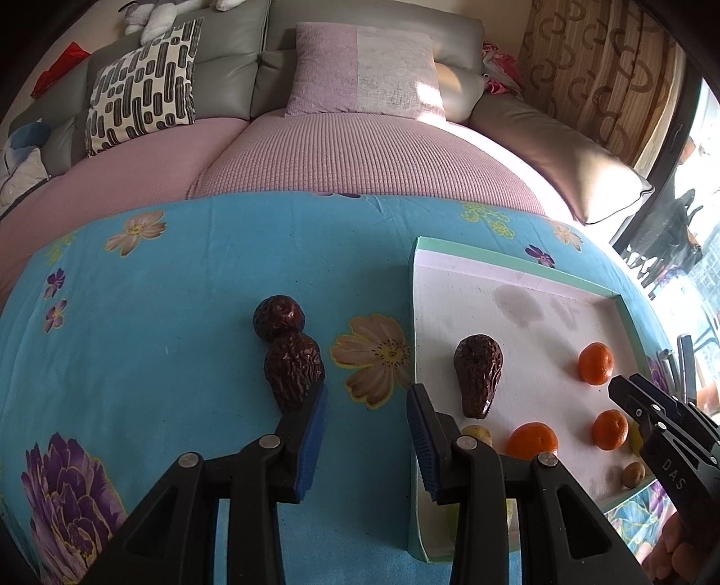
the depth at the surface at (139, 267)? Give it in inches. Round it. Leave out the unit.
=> 8
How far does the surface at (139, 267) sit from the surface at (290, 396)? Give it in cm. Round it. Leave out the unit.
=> 21
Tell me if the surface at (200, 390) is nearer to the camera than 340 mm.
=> yes
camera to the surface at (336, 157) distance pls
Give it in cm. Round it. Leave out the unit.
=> 36
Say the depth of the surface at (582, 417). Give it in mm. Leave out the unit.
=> 173
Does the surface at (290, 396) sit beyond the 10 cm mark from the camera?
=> yes
